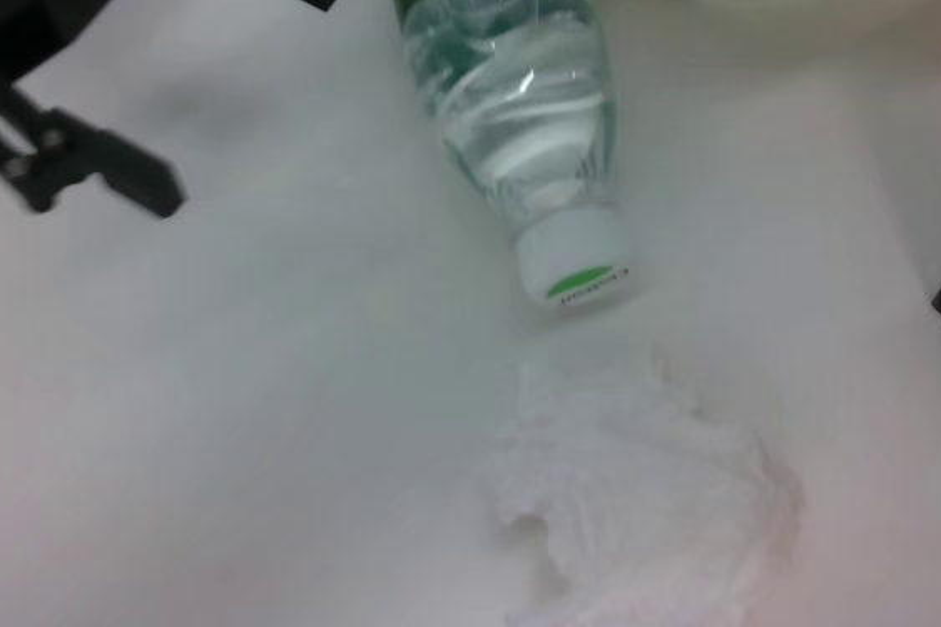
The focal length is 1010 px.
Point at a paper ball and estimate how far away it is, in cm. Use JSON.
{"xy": [640, 495], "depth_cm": 28.0}
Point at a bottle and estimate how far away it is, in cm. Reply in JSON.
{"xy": [500, 44], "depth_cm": 28.0}
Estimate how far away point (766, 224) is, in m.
0.303
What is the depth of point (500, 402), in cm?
29.7
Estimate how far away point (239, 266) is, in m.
0.330
